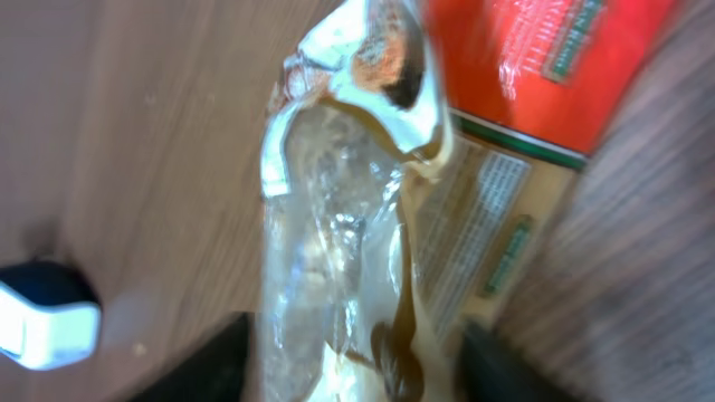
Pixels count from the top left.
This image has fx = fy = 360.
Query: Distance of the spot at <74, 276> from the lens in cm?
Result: About 44.2 cm from the camera.
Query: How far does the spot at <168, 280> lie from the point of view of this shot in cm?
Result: Close to 32.5 cm.
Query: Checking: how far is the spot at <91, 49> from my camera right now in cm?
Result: Estimated at 36.1 cm.
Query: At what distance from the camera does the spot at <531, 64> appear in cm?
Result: Roughly 11.9 cm from the viewpoint.
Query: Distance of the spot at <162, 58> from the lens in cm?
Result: About 29.3 cm.
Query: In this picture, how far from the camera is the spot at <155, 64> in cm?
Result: Roughly 30.0 cm.
